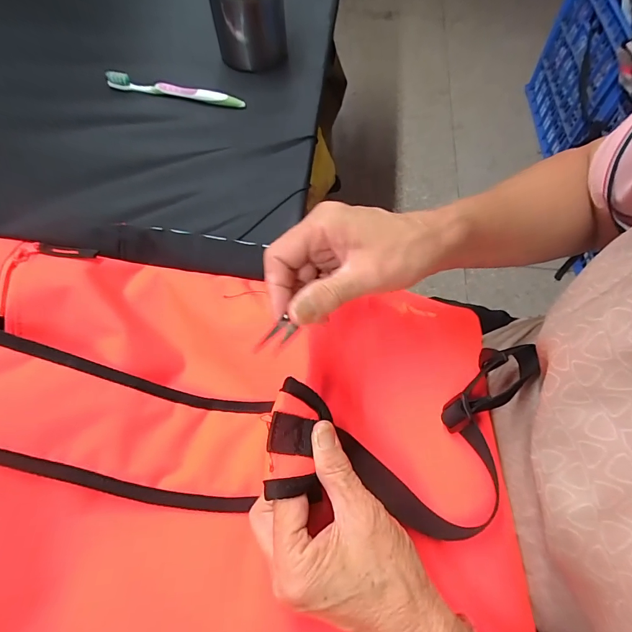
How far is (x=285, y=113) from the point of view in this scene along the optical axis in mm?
518

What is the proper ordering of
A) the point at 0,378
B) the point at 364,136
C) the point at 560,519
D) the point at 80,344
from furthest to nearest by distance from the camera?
the point at 364,136, the point at 80,344, the point at 0,378, the point at 560,519

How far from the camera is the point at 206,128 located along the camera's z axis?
491 mm

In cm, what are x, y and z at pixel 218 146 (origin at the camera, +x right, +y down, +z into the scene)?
(-11.9, -20.8, 47.3)

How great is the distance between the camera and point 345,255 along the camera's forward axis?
24.0 cm

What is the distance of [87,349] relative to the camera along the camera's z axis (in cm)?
30.7

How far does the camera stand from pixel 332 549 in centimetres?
20.6

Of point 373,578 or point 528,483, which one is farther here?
point 528,483

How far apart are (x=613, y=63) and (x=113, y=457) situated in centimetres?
169.4

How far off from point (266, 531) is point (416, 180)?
147.7 cm

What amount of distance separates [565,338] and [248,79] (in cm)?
54.4

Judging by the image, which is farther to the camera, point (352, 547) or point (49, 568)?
point (49, 568)

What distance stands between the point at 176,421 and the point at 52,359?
0.098 meters

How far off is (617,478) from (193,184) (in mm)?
453

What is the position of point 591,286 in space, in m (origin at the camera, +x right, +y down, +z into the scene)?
(0.177, -0.019, 0.236)

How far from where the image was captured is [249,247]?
0.374 metres

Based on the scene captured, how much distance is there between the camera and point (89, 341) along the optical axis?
1.012ft

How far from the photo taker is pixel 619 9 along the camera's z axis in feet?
4.135

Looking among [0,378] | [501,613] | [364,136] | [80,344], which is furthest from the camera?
[364,136]

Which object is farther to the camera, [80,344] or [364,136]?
[364,136]

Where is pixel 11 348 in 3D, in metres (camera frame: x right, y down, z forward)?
(-0.214, 0.023, 0.275)

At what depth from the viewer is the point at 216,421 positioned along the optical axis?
0.304 metres

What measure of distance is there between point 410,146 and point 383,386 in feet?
4.951
